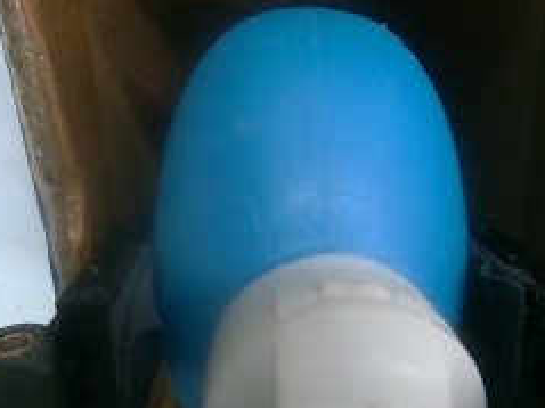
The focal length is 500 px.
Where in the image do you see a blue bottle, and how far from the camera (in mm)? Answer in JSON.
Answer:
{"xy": [313, 156], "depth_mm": 75}

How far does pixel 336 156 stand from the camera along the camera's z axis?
0.247ft

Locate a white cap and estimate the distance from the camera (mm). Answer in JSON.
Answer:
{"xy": [347, 379], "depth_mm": 54}

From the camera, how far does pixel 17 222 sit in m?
0.242

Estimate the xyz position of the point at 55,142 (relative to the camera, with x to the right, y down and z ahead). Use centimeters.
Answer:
(-3.4, -1.0, 7.7)

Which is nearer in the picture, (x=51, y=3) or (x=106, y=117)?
(x=51, y=3)

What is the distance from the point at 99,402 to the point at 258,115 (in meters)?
0.049

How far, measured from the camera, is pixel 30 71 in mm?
71

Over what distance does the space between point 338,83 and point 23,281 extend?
22.5cm

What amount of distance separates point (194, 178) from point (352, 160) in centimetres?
2.5

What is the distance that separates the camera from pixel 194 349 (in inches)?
2.97

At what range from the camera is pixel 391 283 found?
6.6 cm

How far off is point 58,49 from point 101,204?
0.025 m

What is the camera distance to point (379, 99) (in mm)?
80

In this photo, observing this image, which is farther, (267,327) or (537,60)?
(537,60)

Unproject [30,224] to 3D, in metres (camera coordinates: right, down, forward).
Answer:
(-0.122, 0.010, 0.242)

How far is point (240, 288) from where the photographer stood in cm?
7.1

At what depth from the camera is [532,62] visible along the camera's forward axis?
108 millimetres
